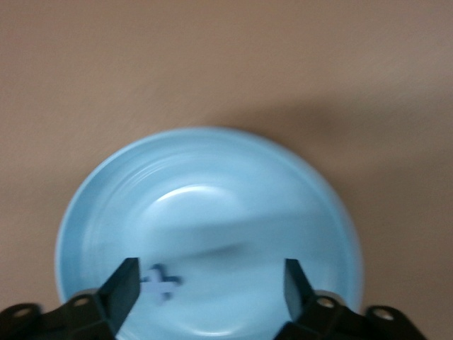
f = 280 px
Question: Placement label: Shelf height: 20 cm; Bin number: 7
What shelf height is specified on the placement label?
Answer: 20 cm

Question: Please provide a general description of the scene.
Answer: A round, light blue plate rests on a plain tan surface, with a small, blurry, bluish cross-shaped item on it. Two black gripper fingers enter the view from the lower left and lower right.

Question: does the gripper need to shift right to line up with the point near (161, 282)
Return a boolean.
Answer: False

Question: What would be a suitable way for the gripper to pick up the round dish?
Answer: Grasp it gently by the rim.

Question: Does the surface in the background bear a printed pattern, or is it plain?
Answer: The background surface appears plain, without any printed pattern.

Question: After a 5.2 centimetres push forward along its pointing axis, is the end effector still shy of the point near (161, 282)? Return a boolean.
Answer: False

